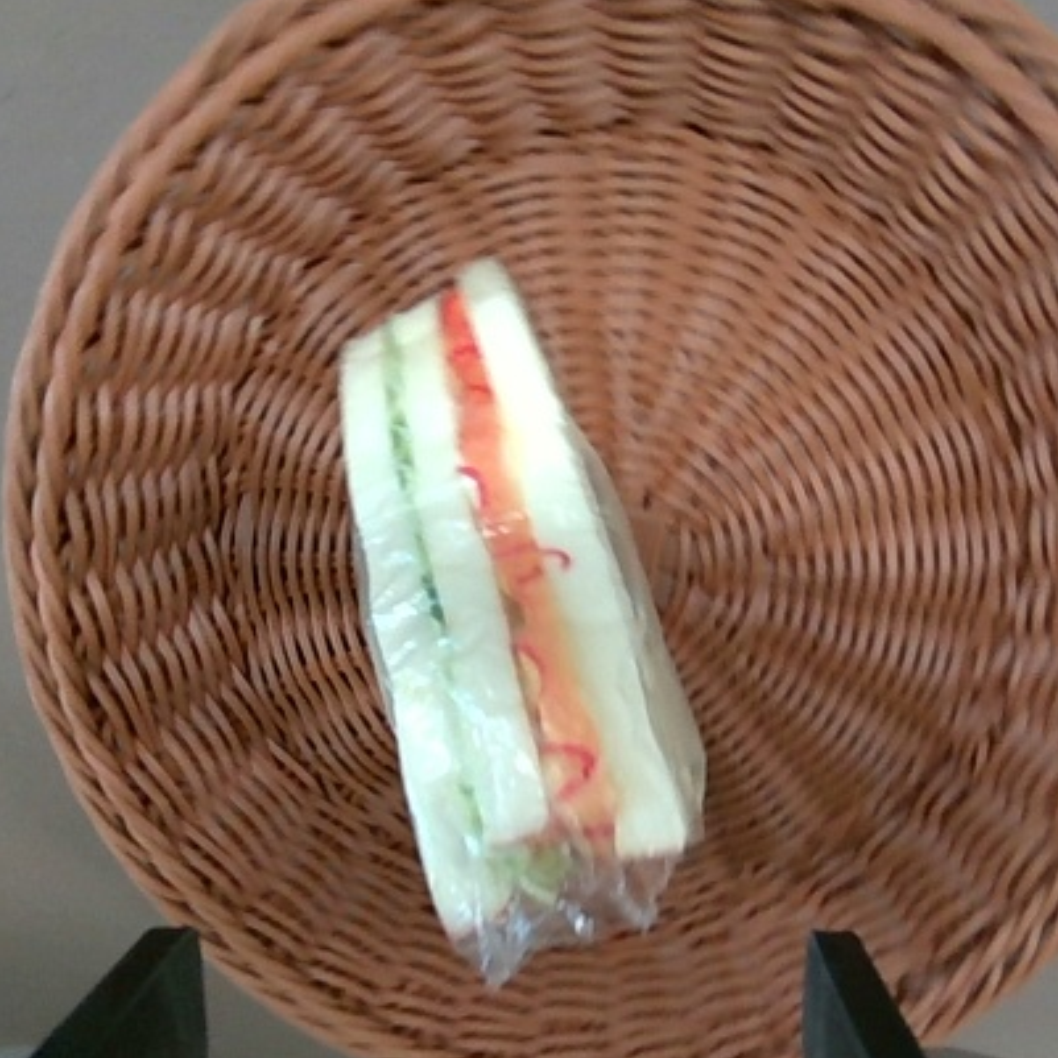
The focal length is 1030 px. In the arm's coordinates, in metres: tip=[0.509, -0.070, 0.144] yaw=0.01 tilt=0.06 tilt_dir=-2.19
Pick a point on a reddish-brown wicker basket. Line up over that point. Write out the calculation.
Reddish-brown wicker basket: at (877, 299)
Going straight down, the gripper lands at: (519, 905)
Error right in the image ≈ 0.084 m
Error up in the image ≈ 0.109 m
Image right, in the arm's axes = (cos(yaw), sin(yaw)) = (cos(0.01), sin(0.01)) = (1.000, 0.010)
Image up, in the arm's axes = (-sin(yaw), cos(yaw)) = (-0.010, 1.000)
Move = error right * image right + error up * image up = 0.084 * (1.000, 0.010) + 0.109 * (-0.010, 1.000) = (0.083, 0.110) m
New position = tip + move = (0.509, -0.070) + (0.083, 0.110) = (0.592, 0.040) m
Distance to move = sqrt(0.083^2 + 0.110^2) = 0.138 m
Lined up before moving (within 0.02 m)? 0.138 >= 0.02, so no
